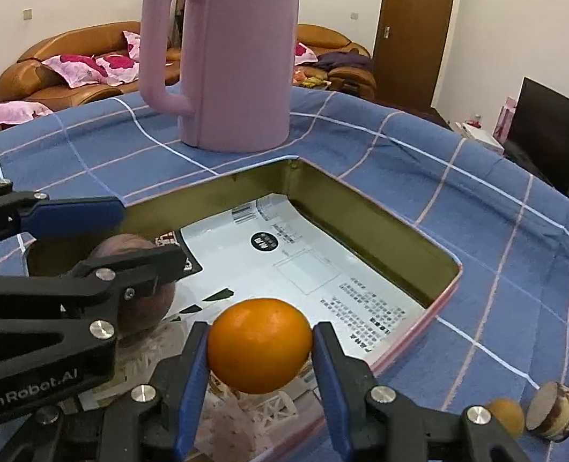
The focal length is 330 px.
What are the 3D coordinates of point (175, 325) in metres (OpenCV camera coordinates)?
(-0.059, 0.051, 0.167)

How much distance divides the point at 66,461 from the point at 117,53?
125.57 inches

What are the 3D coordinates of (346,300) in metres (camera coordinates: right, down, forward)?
(0.038, 0.043, 0.197)

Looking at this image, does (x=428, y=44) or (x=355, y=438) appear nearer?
(x=355, y=438)

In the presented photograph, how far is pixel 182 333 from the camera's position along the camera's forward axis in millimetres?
164

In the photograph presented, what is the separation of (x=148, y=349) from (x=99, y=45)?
9.911 ft

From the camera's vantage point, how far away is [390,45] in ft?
11.60

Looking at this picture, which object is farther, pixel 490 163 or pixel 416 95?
pixel 416 95

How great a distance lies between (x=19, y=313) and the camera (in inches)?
2.81

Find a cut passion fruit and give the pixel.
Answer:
[555,414]

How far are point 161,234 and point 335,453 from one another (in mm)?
165

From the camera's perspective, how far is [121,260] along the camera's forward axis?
11.1cm

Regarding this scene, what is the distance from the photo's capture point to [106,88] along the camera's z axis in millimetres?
1703

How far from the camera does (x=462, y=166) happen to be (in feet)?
1.00

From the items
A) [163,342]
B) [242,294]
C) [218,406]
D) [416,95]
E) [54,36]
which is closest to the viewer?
[218,406]

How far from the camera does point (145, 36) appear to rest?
9.63 inches

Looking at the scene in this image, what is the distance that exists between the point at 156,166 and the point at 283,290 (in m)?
0.19

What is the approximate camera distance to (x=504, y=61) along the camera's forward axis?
6.540ft
